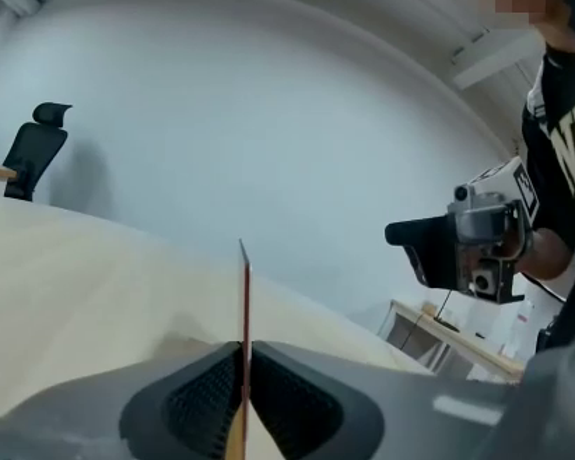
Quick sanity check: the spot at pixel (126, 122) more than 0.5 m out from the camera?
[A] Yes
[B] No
A

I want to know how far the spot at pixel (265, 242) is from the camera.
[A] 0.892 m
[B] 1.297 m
B

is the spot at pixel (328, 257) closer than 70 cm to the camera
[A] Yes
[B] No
B

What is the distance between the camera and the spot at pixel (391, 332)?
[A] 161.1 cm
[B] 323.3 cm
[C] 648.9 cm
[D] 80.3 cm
A

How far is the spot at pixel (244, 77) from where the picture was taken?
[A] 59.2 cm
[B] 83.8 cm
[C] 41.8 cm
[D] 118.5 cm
D

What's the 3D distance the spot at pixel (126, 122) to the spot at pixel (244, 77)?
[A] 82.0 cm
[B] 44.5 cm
A

